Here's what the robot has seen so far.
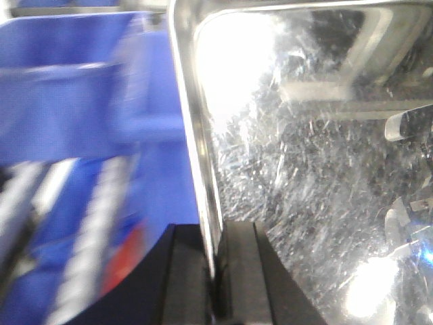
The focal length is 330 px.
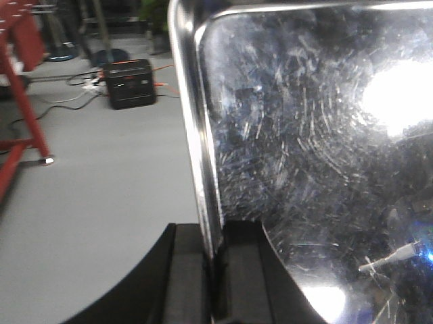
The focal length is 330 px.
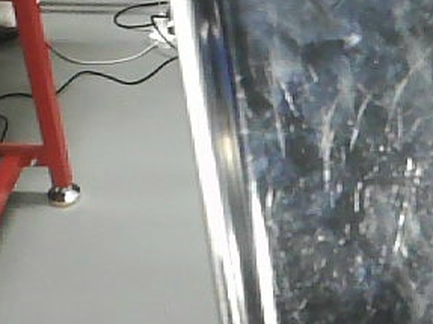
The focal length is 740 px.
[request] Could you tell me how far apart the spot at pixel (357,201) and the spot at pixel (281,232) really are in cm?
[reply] 1.8 cm
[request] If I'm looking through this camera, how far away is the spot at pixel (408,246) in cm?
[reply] 15.8 cm
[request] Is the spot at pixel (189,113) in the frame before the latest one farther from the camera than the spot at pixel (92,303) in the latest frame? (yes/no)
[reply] no
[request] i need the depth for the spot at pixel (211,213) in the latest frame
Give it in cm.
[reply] 13.1 cm
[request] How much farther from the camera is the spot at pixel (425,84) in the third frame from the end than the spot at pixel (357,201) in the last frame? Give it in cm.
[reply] 5.3 cm
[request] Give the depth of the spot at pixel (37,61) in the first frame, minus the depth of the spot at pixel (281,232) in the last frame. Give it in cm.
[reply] 67.2 cm
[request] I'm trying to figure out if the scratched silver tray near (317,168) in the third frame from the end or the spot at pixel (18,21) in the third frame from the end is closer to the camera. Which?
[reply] the scratched silver tray near (317,168) in the third frame from the end
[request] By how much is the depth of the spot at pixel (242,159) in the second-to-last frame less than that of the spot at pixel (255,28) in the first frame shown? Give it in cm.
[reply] 3.6 cm
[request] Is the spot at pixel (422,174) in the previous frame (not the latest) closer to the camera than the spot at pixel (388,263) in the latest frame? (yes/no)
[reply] no
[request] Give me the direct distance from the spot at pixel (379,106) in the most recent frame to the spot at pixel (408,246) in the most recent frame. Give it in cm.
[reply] 3.1 cm
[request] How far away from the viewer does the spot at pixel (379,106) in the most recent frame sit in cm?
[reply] 16.2 cm
